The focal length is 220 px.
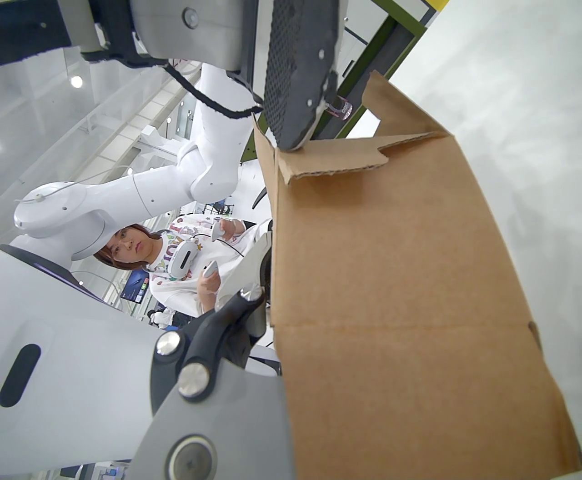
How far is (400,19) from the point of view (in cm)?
49.6

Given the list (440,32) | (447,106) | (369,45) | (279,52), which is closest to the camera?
(279,52)

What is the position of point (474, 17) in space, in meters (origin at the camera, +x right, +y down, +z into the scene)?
(0.246, -0.272, 0.240)

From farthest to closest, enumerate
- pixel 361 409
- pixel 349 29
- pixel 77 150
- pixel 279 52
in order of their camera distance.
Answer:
pixel 77 150, pixel 349 29, pixel 279 52, pixel 361 409

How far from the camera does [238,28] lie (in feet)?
0.31

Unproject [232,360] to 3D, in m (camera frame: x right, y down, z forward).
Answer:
(-0.017, 0.042, 0.067)

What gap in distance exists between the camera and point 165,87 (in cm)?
563.4

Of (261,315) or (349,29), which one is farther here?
(349,29)

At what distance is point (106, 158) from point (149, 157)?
885 millimetres

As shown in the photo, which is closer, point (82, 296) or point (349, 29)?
point (82, 296)

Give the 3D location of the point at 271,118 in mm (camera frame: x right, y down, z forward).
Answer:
(-7, -51, 100)

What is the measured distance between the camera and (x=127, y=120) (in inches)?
204.06

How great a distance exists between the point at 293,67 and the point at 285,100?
0.01 metres

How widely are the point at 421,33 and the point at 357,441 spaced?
78.8 cm

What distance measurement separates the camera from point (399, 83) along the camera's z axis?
355mm

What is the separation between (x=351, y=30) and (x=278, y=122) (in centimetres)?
152.7

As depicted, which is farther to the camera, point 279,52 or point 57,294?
point 57,294

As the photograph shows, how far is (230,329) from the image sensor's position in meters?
0.07

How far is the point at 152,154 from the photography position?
5.23 metres

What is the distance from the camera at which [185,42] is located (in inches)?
4.04

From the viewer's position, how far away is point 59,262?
0.33 metres

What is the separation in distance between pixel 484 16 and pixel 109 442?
0.75 meters

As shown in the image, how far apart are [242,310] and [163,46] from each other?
134 mm
